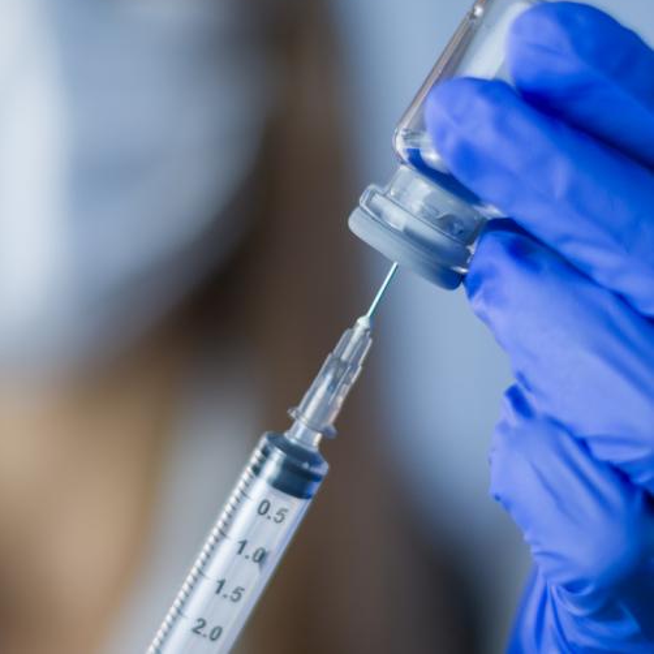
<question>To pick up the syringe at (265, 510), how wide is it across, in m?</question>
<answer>0.011 metres</answer>
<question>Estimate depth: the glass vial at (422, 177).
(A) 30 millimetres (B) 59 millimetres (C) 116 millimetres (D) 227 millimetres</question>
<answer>(D)</answer>
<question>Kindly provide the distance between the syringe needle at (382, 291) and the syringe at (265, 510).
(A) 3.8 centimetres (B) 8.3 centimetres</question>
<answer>(A)</answer>
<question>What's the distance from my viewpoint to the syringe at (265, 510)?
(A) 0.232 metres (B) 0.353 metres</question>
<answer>(A)</answer>
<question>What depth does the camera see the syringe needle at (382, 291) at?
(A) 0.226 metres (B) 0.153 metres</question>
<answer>(A)</answer>
